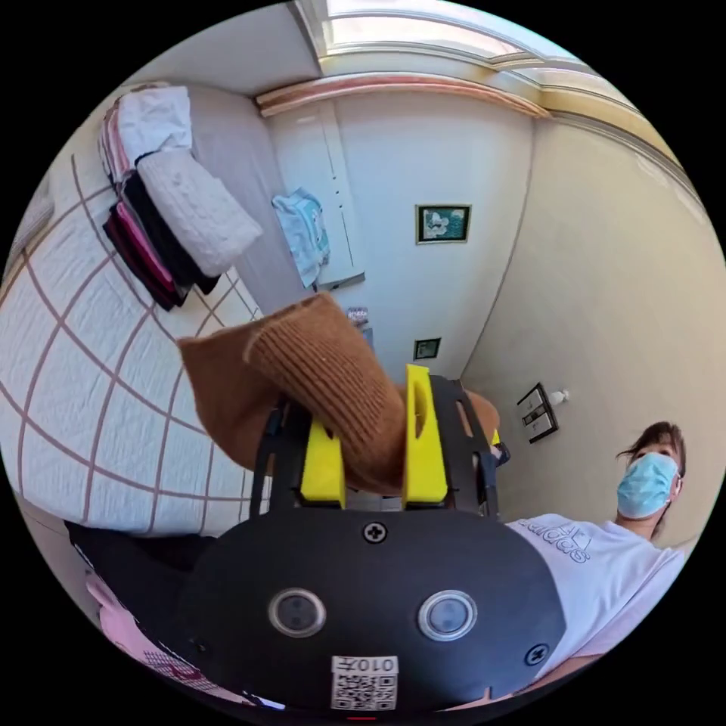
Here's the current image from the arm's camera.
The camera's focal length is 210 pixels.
I'd like the distance from the camera to the surface at column 489, row 367. Report lengths in centimetres. Leave out the unit.
340
how far apart the surface at column 356, row 293 and the surface at column 541, row 380
Report lengths in centimetres. Leave out the unit.
263
Where along the depth axis is the surface at column 356, row 293, counting from the camera (centimetres)? Leave out the unit.
268
